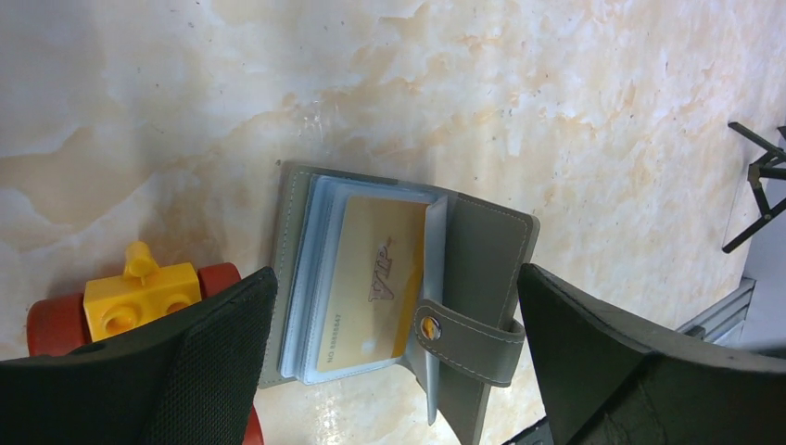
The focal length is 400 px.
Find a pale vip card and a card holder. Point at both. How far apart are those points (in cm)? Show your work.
Pale vip card: at (377, 273), depth: about 17.8 cm
Card holder: at (467, 331), depth: about 15.5 cm
Difference across the image: about 4.1 cm
Depth difference = 17.8 - 15.5 = 2.3 cm
Distance = sqrt(difference across the image^2 + depth difference^2) = sqrt(4.1^2 + 2.3^2) = 4.7 cm
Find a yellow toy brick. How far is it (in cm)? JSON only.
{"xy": [129, 300], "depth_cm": 12.7}
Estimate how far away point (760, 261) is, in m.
0.650
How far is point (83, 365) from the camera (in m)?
0.057
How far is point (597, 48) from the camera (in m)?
0.273
